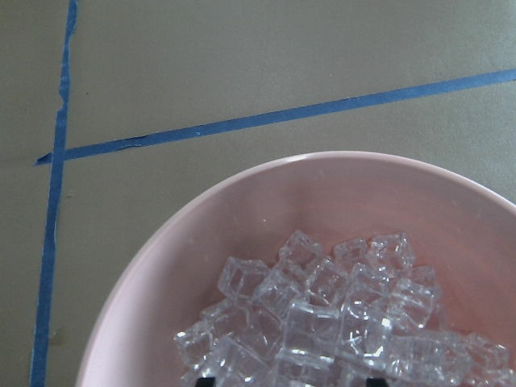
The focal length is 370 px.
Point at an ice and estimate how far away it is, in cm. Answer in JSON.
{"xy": [240, 277], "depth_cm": 20.5}
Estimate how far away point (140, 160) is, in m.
0.290
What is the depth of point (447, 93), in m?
0.288
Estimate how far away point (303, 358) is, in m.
0.176
